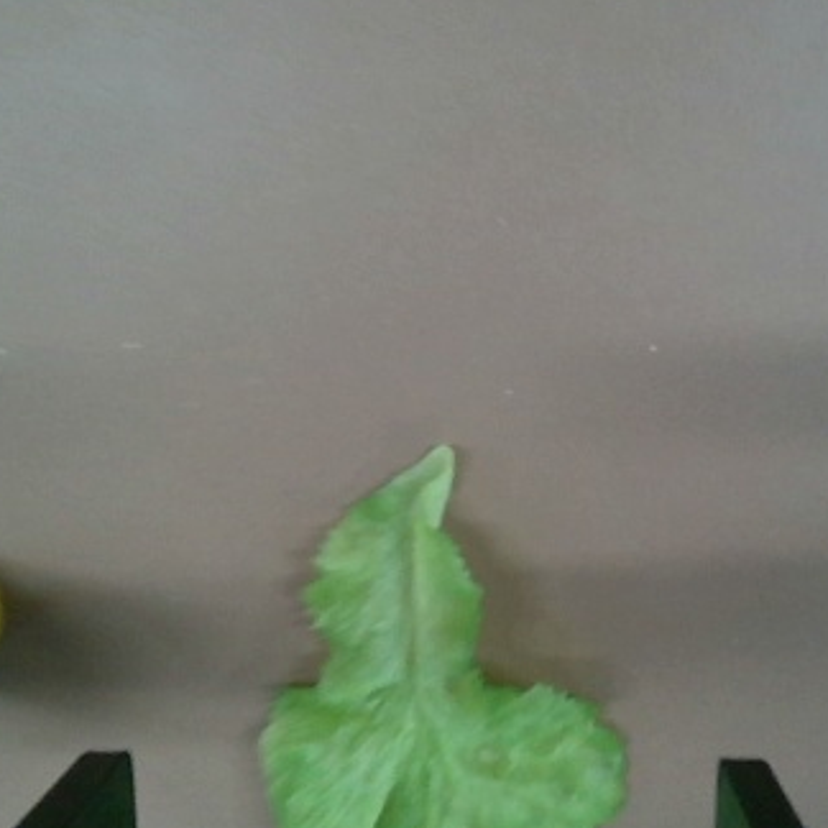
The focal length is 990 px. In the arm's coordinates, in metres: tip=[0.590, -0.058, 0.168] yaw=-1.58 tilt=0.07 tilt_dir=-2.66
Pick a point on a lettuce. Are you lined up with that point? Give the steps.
Lettuce: pixel (430, 721)
Going straight down, the gripper lands at: (444, 521)
Error right in the picture ≈ -0.005 m
Error up in the picture ≈ -0.069 m
Picture right, in the arm's axes = (cos(yaw), sin(yaw)) = (cos(-1.58), sin(-1.58)) = (-0.009, -1.000)
Picture up, in the arm's axes = (-sin(yaw), cos(yaw)) = (1.000, -0.009)
Move = error right · picture right + error up · picture up = -0.005 · (-0.009, -1.000) + (-0.069) · (1.000, -0.009) = (-0.069, 0.006) m
Target = tip + move = (0.590, -0.058) + (-0.069, 0.006) = (0.521, -0.052) m
Distance to move = √((-0.069)² + 0.006²) = 0.069 m
Lined up (within 0.02 m)? 0.069 ≥ 0.02, so no
